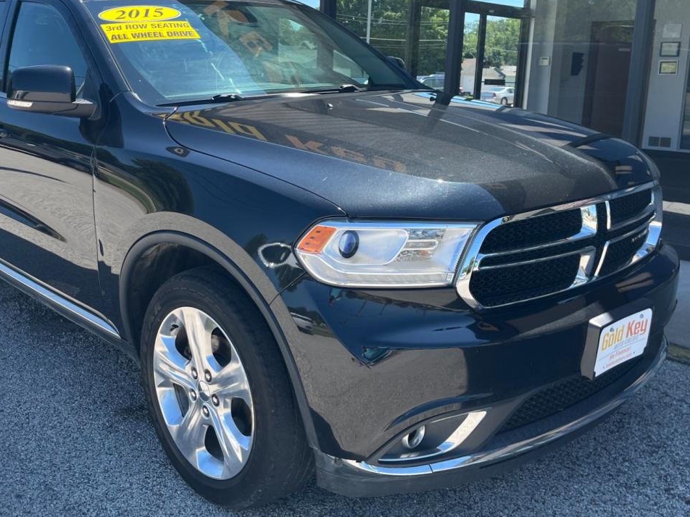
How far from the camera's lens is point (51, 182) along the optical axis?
331 centimetres

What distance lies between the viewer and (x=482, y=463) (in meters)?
2.36

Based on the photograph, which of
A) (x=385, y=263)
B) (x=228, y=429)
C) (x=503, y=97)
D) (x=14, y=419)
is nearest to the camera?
(x=385, y=263)

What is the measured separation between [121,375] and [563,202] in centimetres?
233

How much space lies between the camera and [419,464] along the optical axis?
230cm

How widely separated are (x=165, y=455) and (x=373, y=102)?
5.51ft

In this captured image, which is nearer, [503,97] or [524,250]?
[524,250]

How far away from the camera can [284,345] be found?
2.34m

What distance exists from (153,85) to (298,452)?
1.56 meters

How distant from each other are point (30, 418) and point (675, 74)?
6.01 metres

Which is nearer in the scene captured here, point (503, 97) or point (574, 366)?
point (574, 366)

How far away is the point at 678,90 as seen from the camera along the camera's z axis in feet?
23.1

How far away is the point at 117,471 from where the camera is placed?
2992 millimetres

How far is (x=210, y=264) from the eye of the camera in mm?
2711

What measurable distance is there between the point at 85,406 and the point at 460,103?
2162mm

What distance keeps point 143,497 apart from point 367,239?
1.33 metres

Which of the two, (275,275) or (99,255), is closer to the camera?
(275,275)

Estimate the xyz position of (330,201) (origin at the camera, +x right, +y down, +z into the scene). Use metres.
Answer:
(-0.04, -0.16, 2.26)

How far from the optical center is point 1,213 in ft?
12.4

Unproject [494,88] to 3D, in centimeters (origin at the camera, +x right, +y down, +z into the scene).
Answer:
(160, -183, 859)

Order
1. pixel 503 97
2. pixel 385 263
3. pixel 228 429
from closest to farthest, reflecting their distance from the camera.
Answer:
pixel 385 263 < pixel 228 429 < pixel 503 97

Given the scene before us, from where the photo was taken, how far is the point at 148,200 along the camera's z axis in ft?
9.07

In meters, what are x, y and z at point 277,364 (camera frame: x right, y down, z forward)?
(-0.21, 0.32, 2.40)
